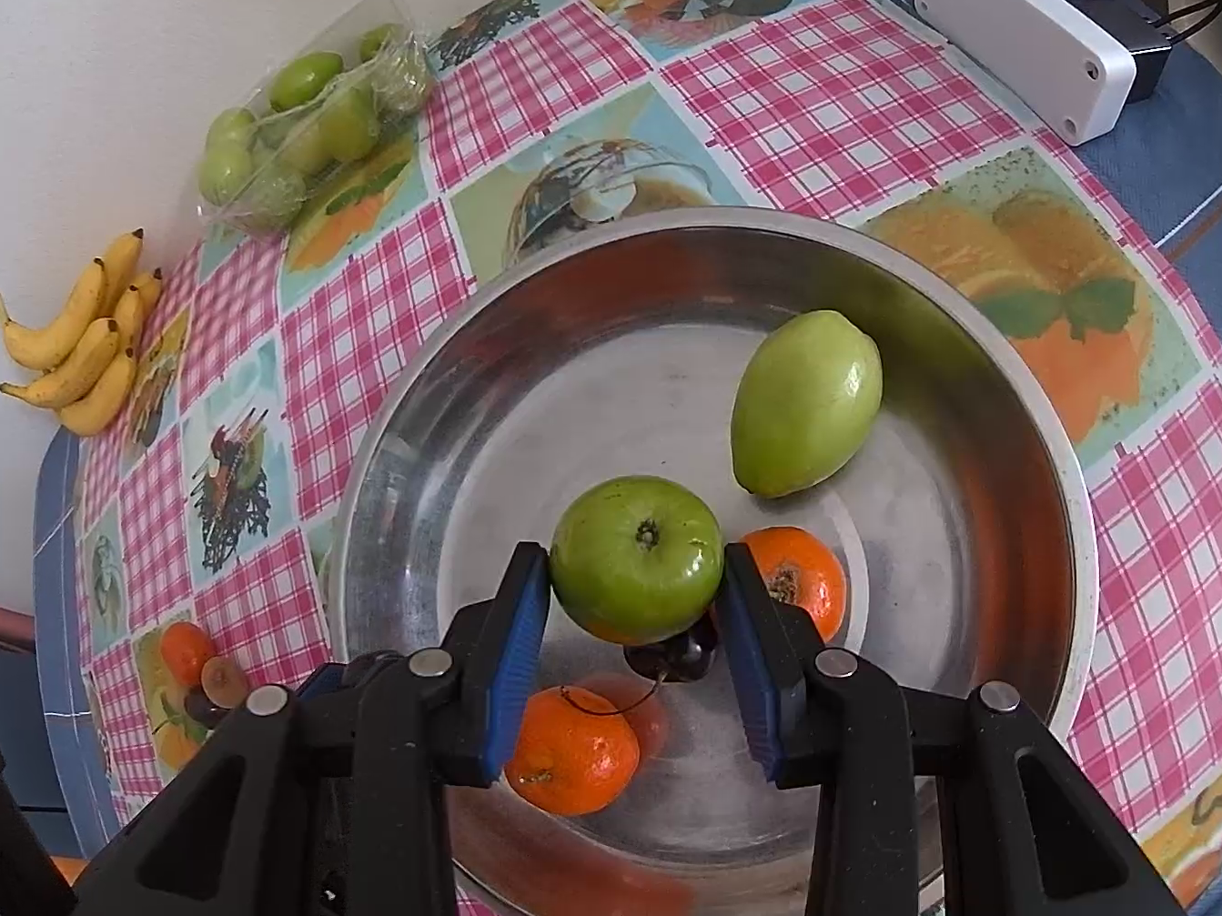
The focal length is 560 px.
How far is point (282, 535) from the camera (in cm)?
23.2
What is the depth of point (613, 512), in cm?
10.6
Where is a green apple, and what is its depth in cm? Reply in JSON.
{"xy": [638, 558], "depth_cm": 10.0}
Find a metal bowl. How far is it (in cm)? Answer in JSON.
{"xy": [602, 362], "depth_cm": 19.7}
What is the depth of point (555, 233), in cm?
22.7
